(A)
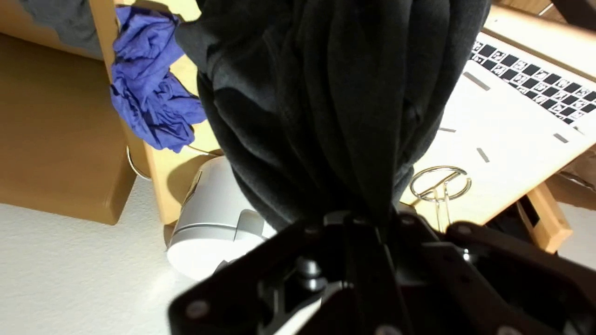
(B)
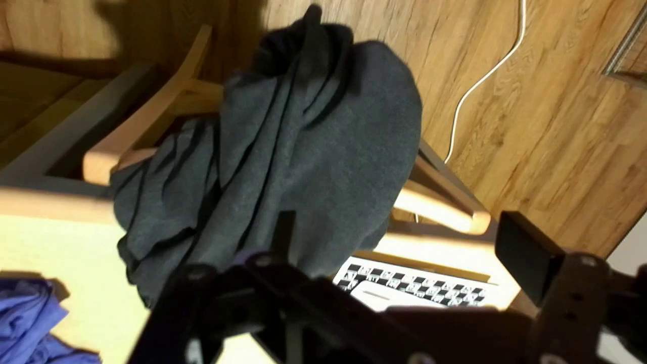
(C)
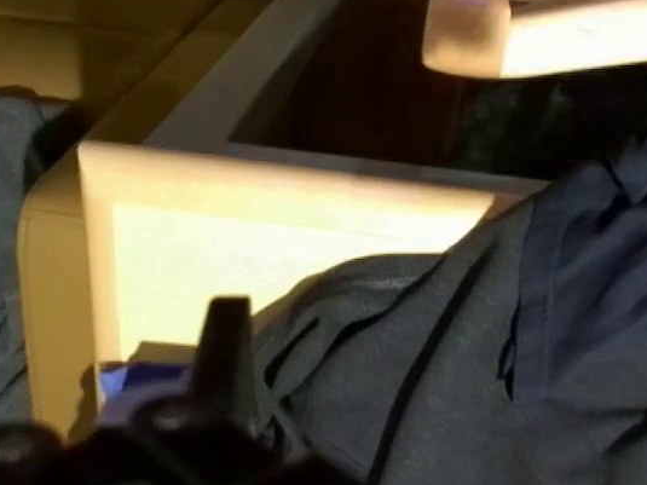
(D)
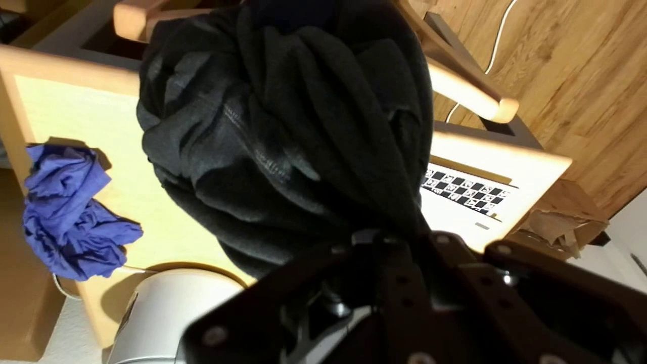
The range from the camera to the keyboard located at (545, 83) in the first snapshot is 0.532 m.
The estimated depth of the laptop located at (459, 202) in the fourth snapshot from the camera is 0.677 m.
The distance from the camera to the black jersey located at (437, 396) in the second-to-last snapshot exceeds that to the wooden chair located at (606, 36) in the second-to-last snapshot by 0.180 m.
